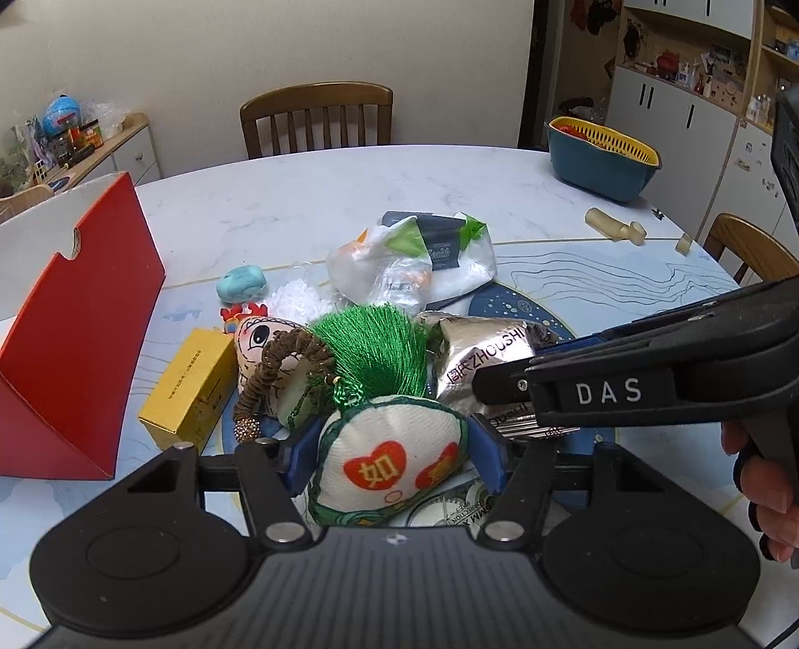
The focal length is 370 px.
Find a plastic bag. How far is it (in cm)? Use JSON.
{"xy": [387, 264], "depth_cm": 24.7}
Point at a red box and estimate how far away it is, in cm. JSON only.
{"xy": [98, 296], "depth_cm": 18.5}
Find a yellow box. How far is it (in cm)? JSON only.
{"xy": [187, 402], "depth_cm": 17.3}
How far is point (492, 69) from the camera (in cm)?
101.4
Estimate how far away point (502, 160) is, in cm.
50.6
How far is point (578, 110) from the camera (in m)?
2.251
